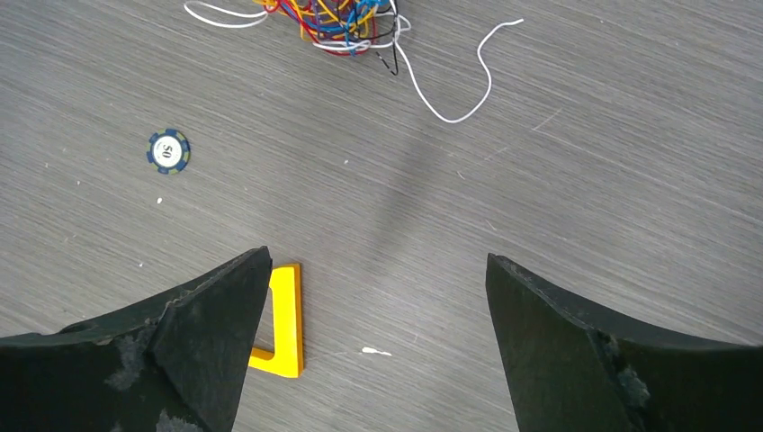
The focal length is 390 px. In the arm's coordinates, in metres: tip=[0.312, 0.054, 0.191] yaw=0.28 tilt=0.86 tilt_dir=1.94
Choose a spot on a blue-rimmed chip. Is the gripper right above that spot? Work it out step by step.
Blue-rimmed chip: at (167, 152)
Spot straight below the gripper: (401, 231)
Gap right in the image: about -0.206 m
Gap up in the image: about 0.068 m
Image right, in the arm's axes = (cos(yaw), sin(yaw)) = (cos(0.28), sin(0.28)) = (0.961, 0.276)
Image up, in the arm's axes = (-sin(yaw), cos(yaw)) = (-0.276, 0.961)
Move = gap right * image right + gap up * image up = -0.206 * (0.961, 0.276) + 0.068 * (-0.276, 0.961) = (-0.217, 0.008) m
Target = tip + move = (0.312, 0.054) + (-0.217, 0.008) = (0.095, 0.062) m
Length of the move = sqrt((-0.217)^2 + 0.008^2) = 0.217 m
Lined up (within 0.02 m)? 0.217 >= 0.02, so no
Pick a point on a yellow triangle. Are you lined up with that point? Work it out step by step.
Yellow triangle: at (282, 362)
Spot straight below the gripper: (401, 231)
Gap right in the image: about -0.100 m
Gap up in the image: about -0.112 m
Image right, in the arm's axes = (cos(yaw), sin(yaw)) = (cos(0.28), sin(0.28)) = (0.961, 0.276)
Image up, in the arm's axes = (-sin(yaw), cos(yaw)) = (-0.276, 0.961)
Move = gap right * image right + gap up * image up = -0.100 * (0.961, 0.276) + (-0.112) * (-0.276, 0.961) = (-0.065, -0.135) m
Target = tip + move = (0.312, 0.054) + (-0.065, -0.135) = (0.247, -0.081) m
Length of the move = sqrt((-0.065)^2 + (-0.135)^2) = 0.150 m
Lined up (within 0.02 m)? 0.150 >= 0.02, so no
